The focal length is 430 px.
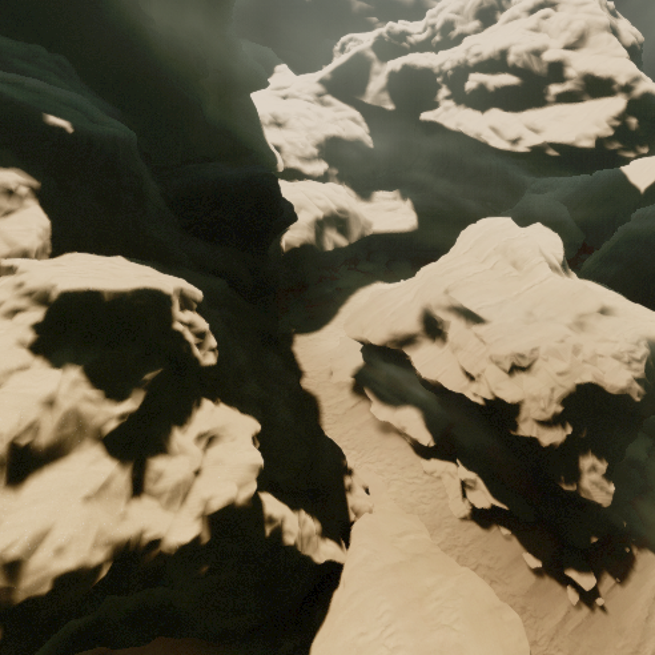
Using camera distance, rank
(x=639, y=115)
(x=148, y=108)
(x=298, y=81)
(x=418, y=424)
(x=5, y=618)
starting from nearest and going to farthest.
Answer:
1. (x=5, y=618)
2. (x=418, y=424)
3. (x=148, y=108)
4. (x=639, y=115)
5. (x=298, y=81)

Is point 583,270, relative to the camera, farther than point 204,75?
Yes

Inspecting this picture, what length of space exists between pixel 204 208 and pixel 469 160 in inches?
1151

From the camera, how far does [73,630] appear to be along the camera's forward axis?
10.8 meters

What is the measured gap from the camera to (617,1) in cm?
6598

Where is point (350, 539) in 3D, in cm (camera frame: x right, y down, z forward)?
(80, 663, 1338)

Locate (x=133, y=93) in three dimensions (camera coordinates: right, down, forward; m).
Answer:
(-9.72, -11.91, 22.34)

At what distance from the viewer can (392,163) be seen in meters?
49.3

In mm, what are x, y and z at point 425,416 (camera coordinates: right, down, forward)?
(4988, 4406, 21040)

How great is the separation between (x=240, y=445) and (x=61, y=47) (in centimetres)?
2273

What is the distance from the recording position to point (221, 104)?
27309 mm

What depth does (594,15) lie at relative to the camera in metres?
35.7

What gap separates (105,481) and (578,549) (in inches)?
674

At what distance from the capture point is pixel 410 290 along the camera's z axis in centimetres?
2493

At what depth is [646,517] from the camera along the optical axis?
57.5 ft

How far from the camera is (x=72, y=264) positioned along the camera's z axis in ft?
36.5

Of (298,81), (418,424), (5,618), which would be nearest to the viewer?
(5,618)

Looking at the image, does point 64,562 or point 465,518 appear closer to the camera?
point 64,562

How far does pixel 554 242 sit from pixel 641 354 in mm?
11132

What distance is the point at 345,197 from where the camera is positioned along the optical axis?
3901cm

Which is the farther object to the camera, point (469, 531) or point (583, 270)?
point (583, 270)

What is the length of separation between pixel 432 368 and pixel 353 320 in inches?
235

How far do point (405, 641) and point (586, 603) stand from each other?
32.4ft
